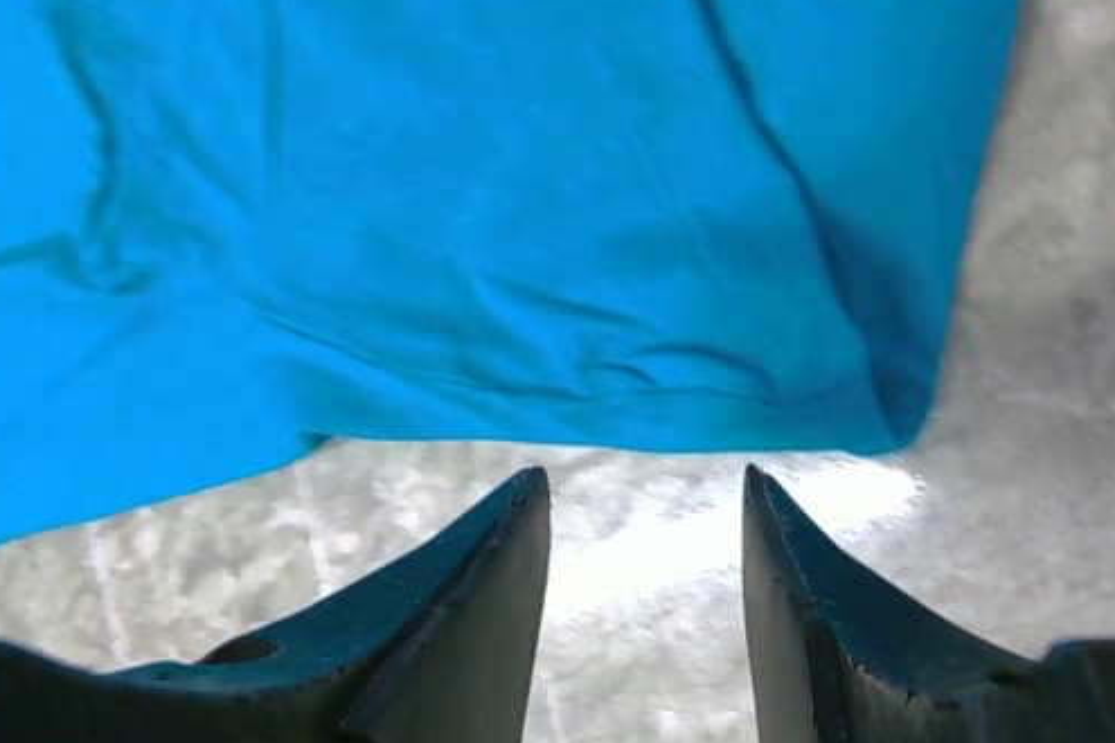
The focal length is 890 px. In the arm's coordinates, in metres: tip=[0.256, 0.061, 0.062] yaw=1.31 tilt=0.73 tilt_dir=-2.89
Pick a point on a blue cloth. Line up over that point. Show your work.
Blue cloth: at (552, 145)
Spot straight below the gripper: (742, 414)
Offset right in the image ≈ -0.046 m
Offset up in the image ≈ 0.057 m
Image right, in the arm's axes = (cos(yaw), sin(yaw)) = (cos(1.31), sin(1.31)) = (0.258, 0.966)
Image up, in the arm's axes = (-sin(yaw), cos(yaw)) = (-0.966, 0.258)
Move = offset right × image right + offset up × image up = -0.046 × (0.258, 0.966) + 0.057 × (-0.966, 0.258) = (-0.067, -0.030) m
Goal = tip + move = (0.256, 0.061) + (-0.067, -0.030) = (0.189, 0.031) m
Length of the move = √((-0.067)² + (-0.030)²) = 0.073 m
Lined up before moving (within 0.02 m)? 0.073 ≥ 0.02, so no
